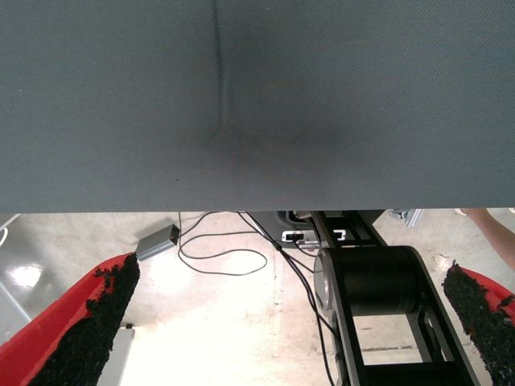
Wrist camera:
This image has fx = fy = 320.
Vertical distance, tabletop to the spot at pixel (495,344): 0.15 meters.
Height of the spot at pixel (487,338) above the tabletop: 0.15 meters.
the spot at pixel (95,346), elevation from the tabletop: 0.15 meters.
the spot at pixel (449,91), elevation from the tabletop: 0.00 meters.
